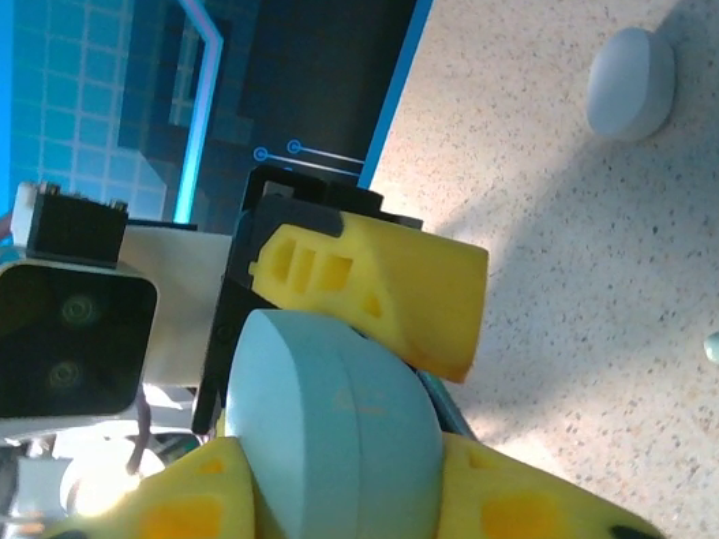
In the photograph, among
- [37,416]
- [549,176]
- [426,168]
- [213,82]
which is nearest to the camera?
[37,416]

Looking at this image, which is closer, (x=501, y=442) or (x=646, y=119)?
(x=646, y=119)

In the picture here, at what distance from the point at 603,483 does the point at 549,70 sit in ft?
0.899

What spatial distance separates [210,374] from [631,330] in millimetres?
234

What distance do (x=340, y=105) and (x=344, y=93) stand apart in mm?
16

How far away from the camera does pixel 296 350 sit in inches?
3.21

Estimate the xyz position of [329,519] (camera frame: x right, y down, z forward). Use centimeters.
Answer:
(-0.4, 3.2, 6.8)

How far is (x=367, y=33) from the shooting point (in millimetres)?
633

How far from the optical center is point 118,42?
560 millimetres

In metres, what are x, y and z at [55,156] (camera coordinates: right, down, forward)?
(-0.349, -0.130, 0.596)

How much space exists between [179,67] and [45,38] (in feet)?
0.444

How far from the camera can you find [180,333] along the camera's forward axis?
0.168 metres

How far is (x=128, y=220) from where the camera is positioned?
164 millimetres

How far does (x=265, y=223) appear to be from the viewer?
0.448 feet

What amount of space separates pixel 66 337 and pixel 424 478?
0.339 feet

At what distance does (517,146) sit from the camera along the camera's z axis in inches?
15.91

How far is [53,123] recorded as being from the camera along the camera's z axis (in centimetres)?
57.9

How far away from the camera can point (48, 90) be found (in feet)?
1.844

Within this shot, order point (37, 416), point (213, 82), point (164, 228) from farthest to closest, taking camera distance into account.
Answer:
point (213, 82) → point (164, 228) → point (37, 416)

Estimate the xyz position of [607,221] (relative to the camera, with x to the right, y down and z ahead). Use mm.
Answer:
(146, -28, 318)

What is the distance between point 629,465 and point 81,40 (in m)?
0.616

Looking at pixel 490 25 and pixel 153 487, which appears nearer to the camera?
pixel 153 487

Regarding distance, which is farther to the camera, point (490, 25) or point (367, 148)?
point (367, 148)
